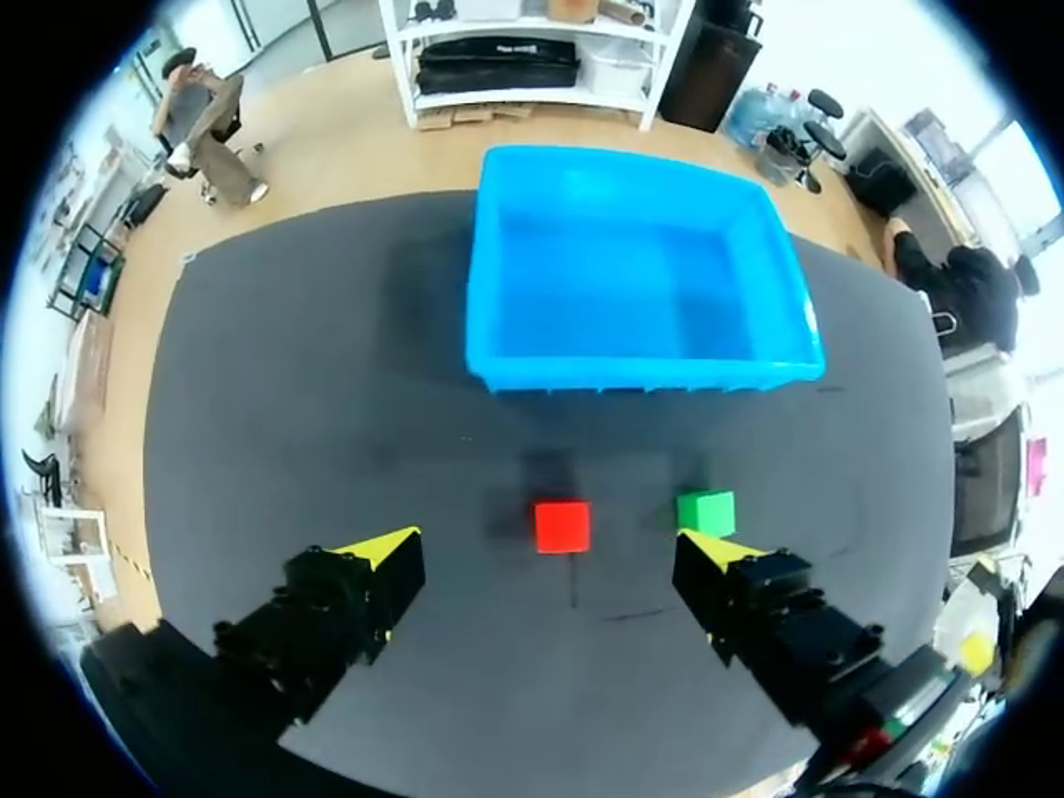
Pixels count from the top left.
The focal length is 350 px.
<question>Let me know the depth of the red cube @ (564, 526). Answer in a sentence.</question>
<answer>The distance between the lens and the red cube @ (564, 526) is 19.2 centimeters.</answer>
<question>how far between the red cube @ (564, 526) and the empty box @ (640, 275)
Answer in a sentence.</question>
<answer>The distance from the red cube @ (564, 526) to the empty box @ (640, 275) is 19.4 centimeters.</answer>
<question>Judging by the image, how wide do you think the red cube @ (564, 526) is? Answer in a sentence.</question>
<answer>The physical width of the red cube @ (564, 526) comes out to 3.3 centimeters.</answer>
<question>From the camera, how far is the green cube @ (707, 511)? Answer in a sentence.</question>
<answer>The distance from the camera to the green cube @ (707, 511) is 19.9 centimeters.</answer>
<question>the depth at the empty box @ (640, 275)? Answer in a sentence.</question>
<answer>The empty box @ (640, 275) is at a depth of 25.5 centimeters.</answer>
